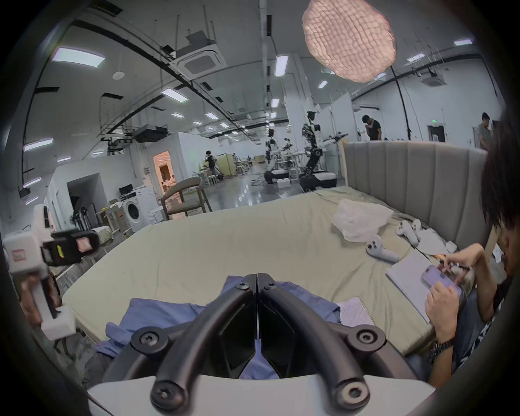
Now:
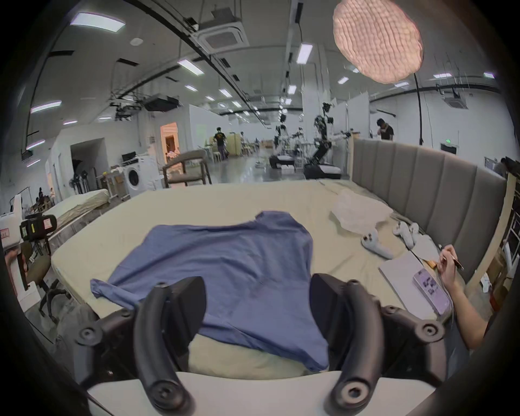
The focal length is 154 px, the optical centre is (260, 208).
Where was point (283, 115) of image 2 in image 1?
[270, 130]
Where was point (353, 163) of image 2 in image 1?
[346, 167]
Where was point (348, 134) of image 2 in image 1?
[336, 138]
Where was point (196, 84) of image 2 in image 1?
[182, 111]
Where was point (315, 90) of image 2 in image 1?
[297, 99]
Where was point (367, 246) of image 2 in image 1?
[373, 254]
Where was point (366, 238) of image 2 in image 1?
[370, 246]
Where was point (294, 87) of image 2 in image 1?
[277, 100]
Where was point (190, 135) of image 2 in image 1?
[183, 161]
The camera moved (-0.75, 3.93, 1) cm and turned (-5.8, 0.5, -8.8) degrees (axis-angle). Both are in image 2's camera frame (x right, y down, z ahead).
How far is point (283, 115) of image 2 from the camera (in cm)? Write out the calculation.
Match in image 1: (270, 130)
Lens distortion: too large to triangulate
Estimated depth: about 382.4 cm
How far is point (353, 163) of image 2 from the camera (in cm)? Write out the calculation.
Match in image 1: (346, 167)
Lens distortion: too large to triangulate
Estimated depth: about 106.2 cm
